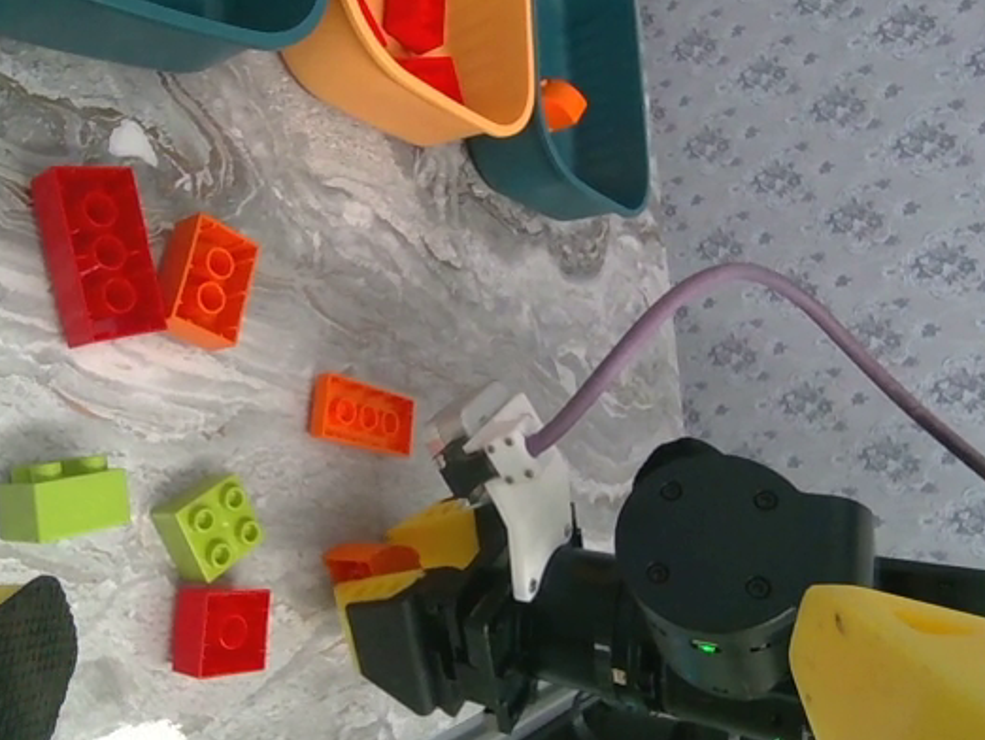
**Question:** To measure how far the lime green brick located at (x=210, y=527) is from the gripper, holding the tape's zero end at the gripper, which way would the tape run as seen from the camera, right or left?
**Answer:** Left

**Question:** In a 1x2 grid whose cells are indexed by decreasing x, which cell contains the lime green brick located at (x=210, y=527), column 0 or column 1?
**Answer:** Column 1

